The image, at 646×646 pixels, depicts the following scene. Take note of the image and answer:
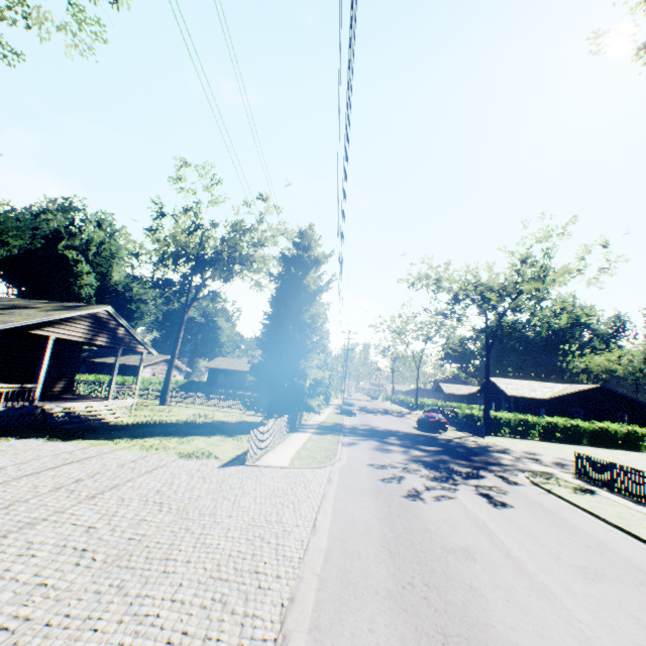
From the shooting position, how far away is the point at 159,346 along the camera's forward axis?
74375mm

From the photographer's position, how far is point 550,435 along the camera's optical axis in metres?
33.7

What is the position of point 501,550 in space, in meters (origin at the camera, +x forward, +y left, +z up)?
(7.63, -4.21, -5.38)

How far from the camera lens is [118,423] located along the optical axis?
752 inches

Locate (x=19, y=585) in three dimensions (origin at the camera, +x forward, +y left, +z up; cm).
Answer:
(489, 459, -398)

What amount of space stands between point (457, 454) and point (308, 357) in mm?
11726

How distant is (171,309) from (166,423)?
54121 millimetres

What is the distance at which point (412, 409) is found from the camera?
2431 inches

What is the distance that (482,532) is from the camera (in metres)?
8.57

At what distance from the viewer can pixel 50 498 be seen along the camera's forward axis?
8.05 metres

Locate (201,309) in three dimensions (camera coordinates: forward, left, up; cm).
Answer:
(7275, 2739, 307)

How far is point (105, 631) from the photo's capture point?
13.6 ft

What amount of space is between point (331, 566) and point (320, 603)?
1.10 m

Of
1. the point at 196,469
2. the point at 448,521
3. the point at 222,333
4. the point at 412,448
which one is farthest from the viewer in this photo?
the point at 222,333

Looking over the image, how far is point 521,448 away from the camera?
25.6 meters

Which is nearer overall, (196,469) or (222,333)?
(196,469)

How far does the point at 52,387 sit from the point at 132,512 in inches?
782

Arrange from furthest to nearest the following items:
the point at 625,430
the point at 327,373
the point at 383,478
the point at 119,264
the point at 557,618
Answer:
the point at 119,264 → the point at 625,430 → the point at 327,373 → the point at 383,478 → the point at 557,618

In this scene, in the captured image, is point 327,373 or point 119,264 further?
point 119,264

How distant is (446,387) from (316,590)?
81.0 metres

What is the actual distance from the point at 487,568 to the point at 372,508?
11.1 ft

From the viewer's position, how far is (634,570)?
7320 millimetres

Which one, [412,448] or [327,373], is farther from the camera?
[327,373]
